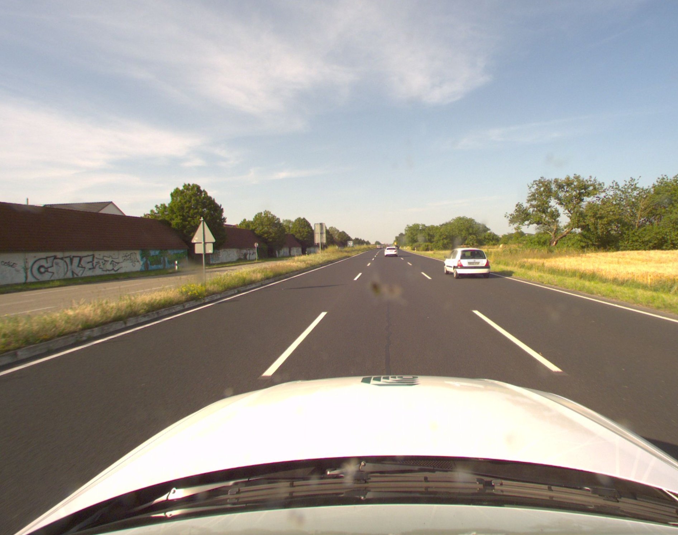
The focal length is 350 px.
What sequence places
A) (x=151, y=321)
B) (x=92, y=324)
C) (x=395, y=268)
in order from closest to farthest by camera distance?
(x=92, y=324) → (x=151, y=321) → (x=395, y=268)

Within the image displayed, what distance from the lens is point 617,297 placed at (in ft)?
27.8

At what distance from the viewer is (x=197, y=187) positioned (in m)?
53.1

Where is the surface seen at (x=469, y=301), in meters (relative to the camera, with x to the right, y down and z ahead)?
(3.56, 0.91, 9.11)

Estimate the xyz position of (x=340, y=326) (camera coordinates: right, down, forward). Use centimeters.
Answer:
(7, 112, 688)

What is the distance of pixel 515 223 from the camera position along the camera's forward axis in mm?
38110

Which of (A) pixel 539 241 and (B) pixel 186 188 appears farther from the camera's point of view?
(B) pixel 186 188

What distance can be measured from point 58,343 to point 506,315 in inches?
320

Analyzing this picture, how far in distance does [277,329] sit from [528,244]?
37825 mm

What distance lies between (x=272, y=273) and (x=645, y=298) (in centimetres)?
1401

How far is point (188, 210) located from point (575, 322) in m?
52.1

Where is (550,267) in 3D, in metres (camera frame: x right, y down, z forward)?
(12.56, 0.03, 19.09)

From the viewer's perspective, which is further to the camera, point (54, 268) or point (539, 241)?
point (539, 241)

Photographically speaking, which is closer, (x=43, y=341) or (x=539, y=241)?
(x=43, y=341)

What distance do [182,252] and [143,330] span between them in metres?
46.7

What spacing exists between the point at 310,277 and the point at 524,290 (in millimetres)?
10698

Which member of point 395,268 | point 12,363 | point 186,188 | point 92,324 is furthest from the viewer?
point 186,188

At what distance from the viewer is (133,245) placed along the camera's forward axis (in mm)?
41920

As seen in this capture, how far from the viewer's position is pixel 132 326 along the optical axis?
766 centimetres

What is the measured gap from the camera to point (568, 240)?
33891 millimetres

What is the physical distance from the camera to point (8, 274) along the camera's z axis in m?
29.6

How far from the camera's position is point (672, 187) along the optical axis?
28804 millimetres

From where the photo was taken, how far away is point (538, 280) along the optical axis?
13064 mm
